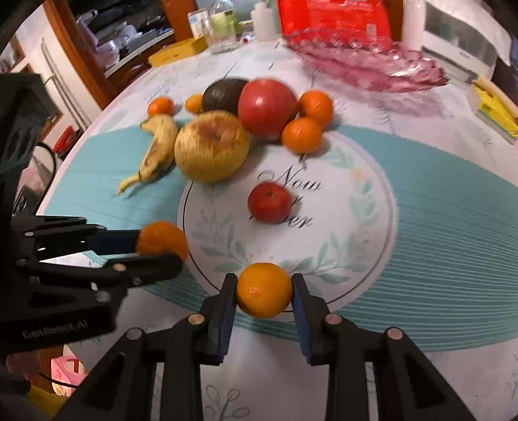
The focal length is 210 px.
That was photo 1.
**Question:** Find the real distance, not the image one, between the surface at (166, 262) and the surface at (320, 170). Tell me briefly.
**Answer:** About 6.0 inches, straight-line.

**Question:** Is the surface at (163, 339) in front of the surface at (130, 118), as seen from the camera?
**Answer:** yes

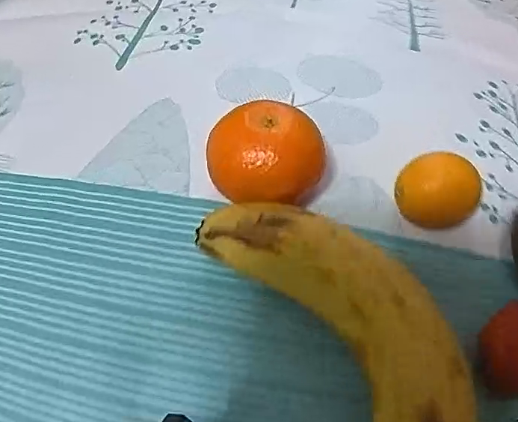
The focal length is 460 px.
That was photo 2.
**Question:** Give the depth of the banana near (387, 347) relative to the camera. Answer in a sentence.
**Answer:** It's roughly 5.1 inches from the lens.

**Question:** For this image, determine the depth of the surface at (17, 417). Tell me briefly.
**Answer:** Somewhere near 5.6 inches.

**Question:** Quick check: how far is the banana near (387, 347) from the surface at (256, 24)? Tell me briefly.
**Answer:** approx 8.1 inches

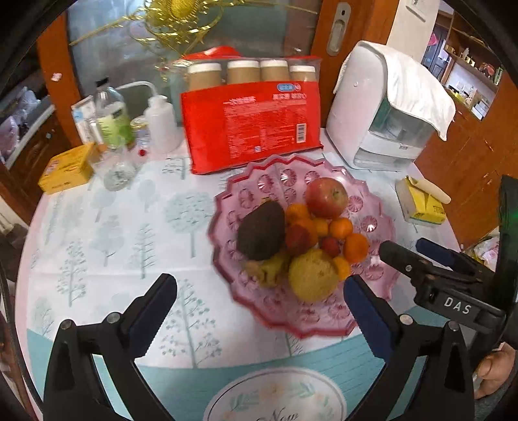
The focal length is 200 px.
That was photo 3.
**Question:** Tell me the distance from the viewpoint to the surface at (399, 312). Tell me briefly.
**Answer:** 10.0 inches, roughly.

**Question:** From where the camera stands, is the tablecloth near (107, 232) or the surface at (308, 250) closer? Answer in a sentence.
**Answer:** The surface at (308, 250) is in front.

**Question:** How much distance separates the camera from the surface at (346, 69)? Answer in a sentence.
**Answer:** I'd estimate 12.2 inches.

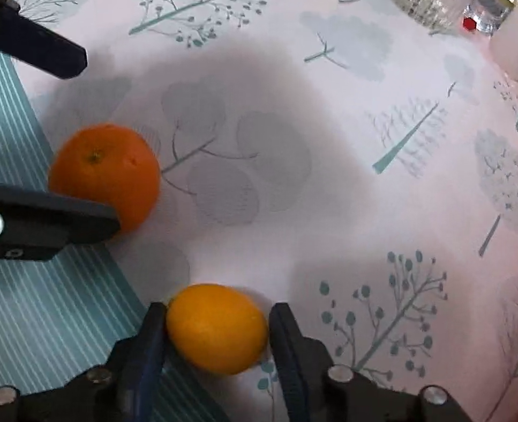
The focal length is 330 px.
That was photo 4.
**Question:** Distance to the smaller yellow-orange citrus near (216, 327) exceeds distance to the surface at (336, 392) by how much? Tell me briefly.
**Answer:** Around 1.1 inches deeper.

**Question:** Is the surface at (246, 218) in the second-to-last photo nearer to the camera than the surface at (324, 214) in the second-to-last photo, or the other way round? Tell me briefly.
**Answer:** Closer: the surface at (246, 218) in the second-to-last photo

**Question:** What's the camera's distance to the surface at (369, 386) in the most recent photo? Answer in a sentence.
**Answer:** The surface at (369, 386) in the most recent photo sits about 2.8 inches away.

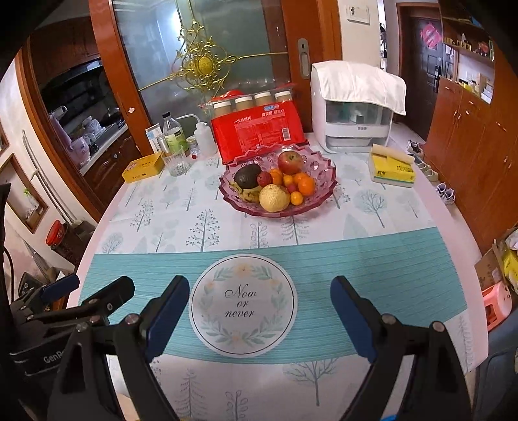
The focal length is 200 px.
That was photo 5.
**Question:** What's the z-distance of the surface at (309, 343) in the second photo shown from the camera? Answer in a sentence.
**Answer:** The camera is 6.2 inches from the surface at (309, 343) in the second photo shown.

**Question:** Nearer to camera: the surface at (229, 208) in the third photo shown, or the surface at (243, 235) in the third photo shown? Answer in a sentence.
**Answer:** That would be the surface at (243, 235) in the third photo shown.

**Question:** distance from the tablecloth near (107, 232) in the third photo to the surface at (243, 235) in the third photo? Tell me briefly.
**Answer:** 9.9 inches

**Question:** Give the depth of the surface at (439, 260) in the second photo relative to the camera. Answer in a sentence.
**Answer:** It's about 6.9 inches away.

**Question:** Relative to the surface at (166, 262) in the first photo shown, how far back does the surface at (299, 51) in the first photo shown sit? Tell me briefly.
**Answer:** About 3.4 inches.

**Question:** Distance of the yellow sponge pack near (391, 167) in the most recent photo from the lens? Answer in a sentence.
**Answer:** Its depth is about 17.2 inches.

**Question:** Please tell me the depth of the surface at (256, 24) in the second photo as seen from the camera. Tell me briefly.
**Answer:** Estimated at 10.2 inches.

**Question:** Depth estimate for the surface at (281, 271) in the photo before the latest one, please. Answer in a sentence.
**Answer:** That's 5.4 inches.

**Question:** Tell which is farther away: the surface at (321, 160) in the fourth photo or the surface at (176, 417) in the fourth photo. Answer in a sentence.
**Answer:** The farther one is the surface at (321, 160) in the fourth photo.

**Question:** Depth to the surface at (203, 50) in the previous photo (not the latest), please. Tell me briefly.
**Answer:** 6.9 inches, roughly.

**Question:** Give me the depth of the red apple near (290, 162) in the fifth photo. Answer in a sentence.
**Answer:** I'd estimate 18.2 inches.

